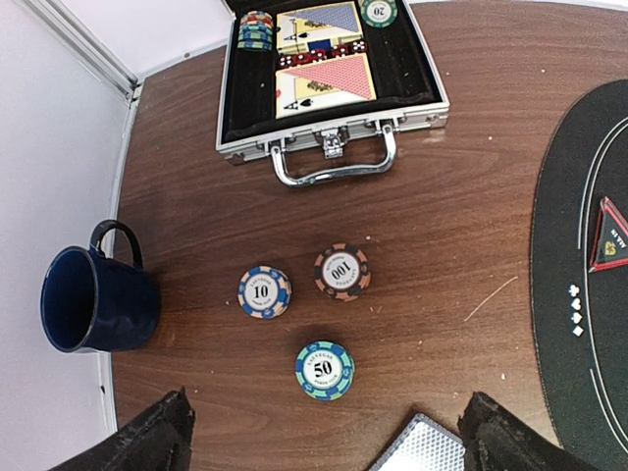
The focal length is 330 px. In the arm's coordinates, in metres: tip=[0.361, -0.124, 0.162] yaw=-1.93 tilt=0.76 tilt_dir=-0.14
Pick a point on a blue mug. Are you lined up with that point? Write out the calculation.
Blue mug: at (101, 304)
Going straight down, the gripper lands at: (367, 376)
Gap right in the image ≈ -0.187 m
Gap up in the image ≈ 0.043 m
Image right, in the arm's axes = (cos(yaw), sin(yaw)) = (cos(-1.93), sin(-1.93)) = (-0.352, -0.936)
Image up, in the arm's axes = (-sin(yaw), cos(yaw)) = (0.936, -0.352)
Move = gap right · image right + gap up · image up = -0.187 · (-0.352, -0.936) + 0.043 · (0.936, -0.352) = (0.106, 0.160) m
New position = tip + move = (0.361, -0.124) + (0.106, 0.160) = (0.467, 0.036) m
Length of the move = √(0.106² + 0.160²) = 0.192 m
Lined up (within 0.02 m)? 0.192 ≥ 0.02, so no
